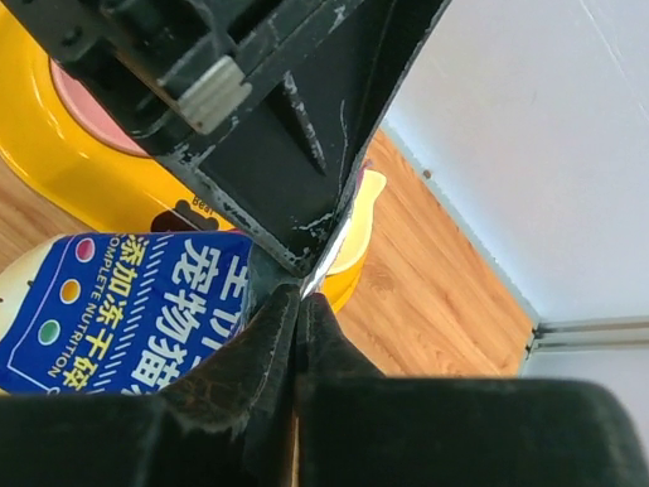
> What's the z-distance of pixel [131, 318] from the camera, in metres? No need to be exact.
0.23
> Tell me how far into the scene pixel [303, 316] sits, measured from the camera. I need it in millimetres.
124
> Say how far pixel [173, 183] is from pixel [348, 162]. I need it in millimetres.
289
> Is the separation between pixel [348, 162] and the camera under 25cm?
Yes
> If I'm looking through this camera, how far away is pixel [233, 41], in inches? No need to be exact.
3
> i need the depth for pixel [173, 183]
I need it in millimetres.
401
